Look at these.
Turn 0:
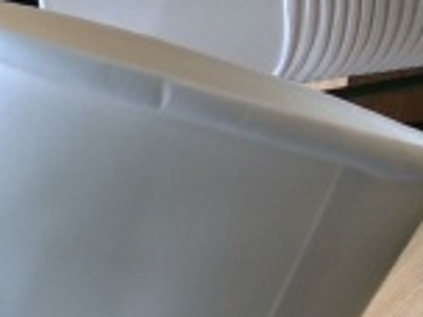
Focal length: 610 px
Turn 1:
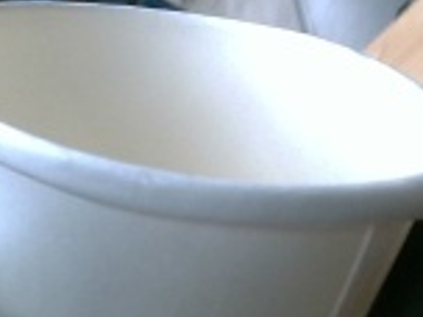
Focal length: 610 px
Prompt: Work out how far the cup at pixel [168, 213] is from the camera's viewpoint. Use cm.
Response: about 5.3cm

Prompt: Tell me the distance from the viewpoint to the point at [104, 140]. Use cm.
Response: about 10.2cm

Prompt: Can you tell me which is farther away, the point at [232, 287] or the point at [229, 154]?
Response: the point at [229, 154]

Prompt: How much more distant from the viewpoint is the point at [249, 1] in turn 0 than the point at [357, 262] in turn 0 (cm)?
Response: about 14.3cm

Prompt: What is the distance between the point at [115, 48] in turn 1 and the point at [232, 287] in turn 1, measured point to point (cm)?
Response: about 5.9cm

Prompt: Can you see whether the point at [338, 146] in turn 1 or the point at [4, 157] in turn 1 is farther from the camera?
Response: the point at [338, 146] in turn 1

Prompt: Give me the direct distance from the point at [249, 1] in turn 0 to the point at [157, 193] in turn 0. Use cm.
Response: about 16.8cm

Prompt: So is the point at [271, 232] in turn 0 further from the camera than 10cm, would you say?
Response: no

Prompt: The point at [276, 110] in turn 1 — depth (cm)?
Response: about 10.3cm

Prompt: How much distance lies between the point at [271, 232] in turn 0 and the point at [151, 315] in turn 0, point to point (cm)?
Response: about 1.8cm

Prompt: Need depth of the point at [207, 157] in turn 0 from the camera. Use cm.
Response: about 6.8cm

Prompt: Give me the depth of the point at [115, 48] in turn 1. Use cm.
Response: about 10.5cm

